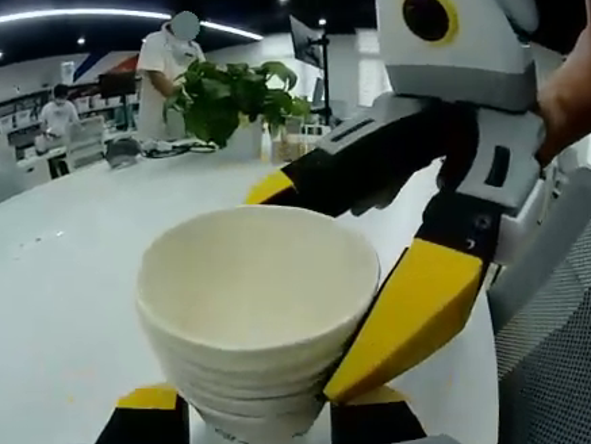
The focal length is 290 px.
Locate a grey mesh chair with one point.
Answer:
(587, 329)

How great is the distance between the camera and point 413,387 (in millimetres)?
158

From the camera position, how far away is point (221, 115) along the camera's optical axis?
683mm

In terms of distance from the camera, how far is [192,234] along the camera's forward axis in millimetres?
91

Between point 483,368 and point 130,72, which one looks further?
point 130,72

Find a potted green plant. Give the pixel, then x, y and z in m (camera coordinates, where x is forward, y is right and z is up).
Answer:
(237, 92), at (0.657, -0.136, 0.327)

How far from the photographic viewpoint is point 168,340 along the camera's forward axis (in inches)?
2.20

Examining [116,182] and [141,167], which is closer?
[116,182]

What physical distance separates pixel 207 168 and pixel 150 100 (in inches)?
33.68

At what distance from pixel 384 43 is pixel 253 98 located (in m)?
0.63

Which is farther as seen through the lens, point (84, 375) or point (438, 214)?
point (84, 375)

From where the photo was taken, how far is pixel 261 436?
7.7cm

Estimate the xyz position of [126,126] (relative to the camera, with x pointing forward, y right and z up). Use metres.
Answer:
(3.546, -2.441, 1.488)

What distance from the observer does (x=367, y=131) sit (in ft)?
0.43

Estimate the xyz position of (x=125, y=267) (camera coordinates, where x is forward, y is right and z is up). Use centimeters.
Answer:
(27.7, -19.0, -4.9)

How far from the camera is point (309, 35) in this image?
76.91 inches

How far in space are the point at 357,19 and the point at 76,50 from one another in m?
5.39

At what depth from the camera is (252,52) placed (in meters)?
5.40

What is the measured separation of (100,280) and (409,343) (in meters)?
0.30
